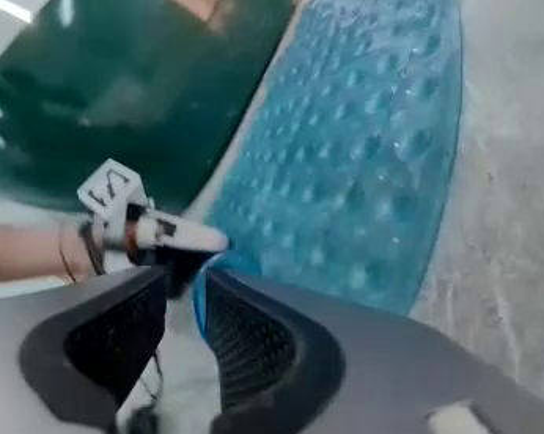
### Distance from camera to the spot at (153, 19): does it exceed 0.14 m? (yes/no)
yes

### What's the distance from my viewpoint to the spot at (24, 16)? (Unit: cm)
about 53.5 cm

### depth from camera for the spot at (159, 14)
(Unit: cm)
about 36.2 cm

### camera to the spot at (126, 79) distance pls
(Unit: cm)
about 37.0 cm

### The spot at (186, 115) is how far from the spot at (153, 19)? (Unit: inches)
about 9.5 in

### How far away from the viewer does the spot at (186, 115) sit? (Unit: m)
about 0.464 m

